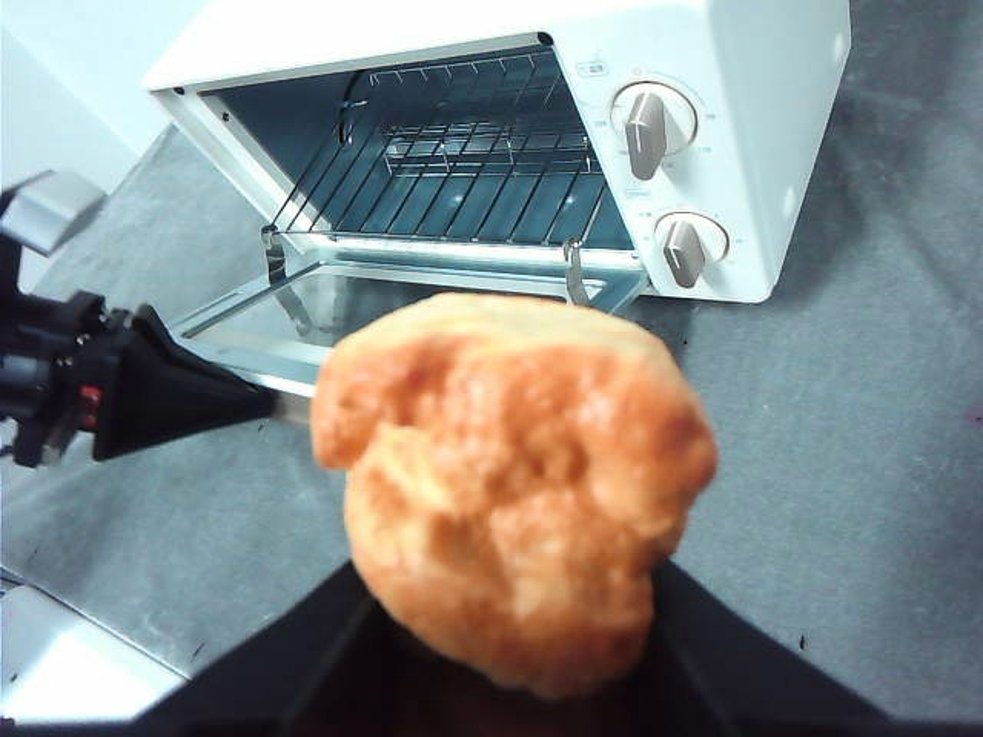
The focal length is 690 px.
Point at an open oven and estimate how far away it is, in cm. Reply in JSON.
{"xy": [738, 92], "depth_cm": 27.4}
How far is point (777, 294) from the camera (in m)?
0.402
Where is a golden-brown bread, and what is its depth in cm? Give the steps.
Pixel: (515, 476)
Edges: (312, 402), (676, 547)
Span in the image = √((676 - 312)² + (547 - 402)²) = 392 px
True span ≈ 4.6 cm
Depth = focal length · true span / span in the image = 690 · 4.6 / 392 = 8.1 cm
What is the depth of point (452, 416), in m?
0.077
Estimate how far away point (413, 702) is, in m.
0.084
